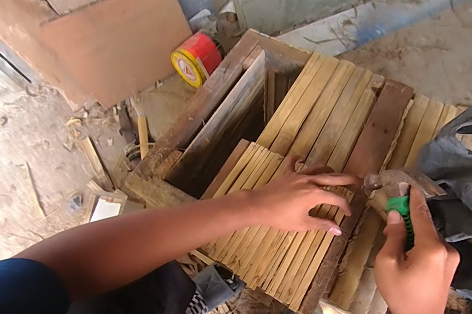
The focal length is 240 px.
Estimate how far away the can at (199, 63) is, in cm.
97.9
